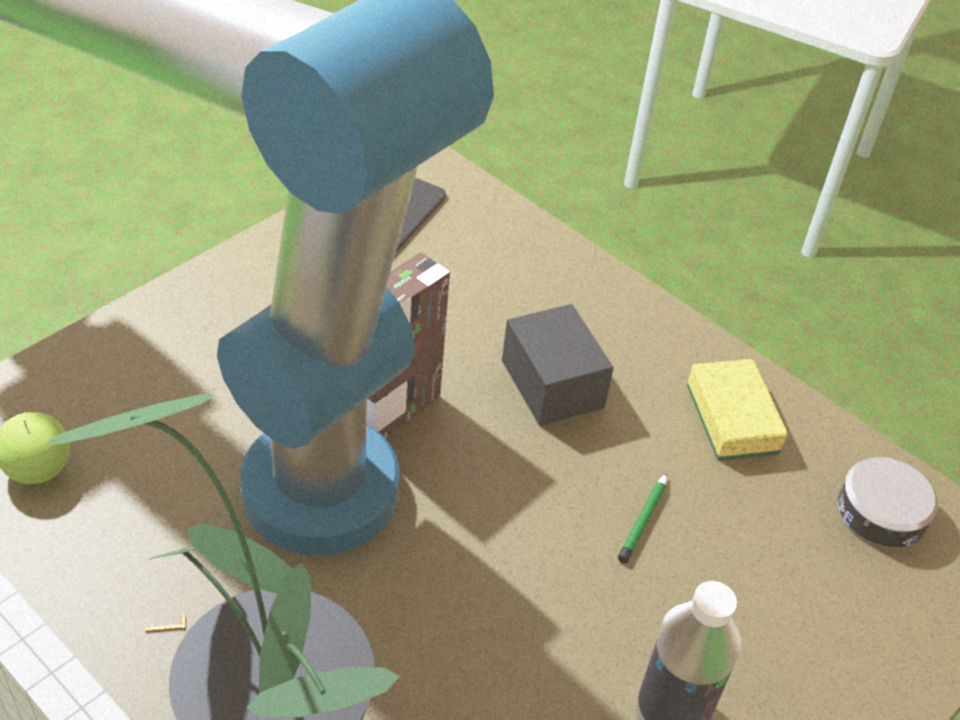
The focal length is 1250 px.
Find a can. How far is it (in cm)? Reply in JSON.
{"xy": [887, 502], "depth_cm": 114.3}
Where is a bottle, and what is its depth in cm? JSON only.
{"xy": [691, 658], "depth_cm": 91.2}
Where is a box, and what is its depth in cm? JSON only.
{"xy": [556, 364], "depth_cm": 119.6}
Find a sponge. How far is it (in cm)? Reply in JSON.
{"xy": [736, 410], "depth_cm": 121.1}
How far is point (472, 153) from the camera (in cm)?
257.6
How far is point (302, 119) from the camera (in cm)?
74.8
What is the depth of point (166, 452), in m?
1.164
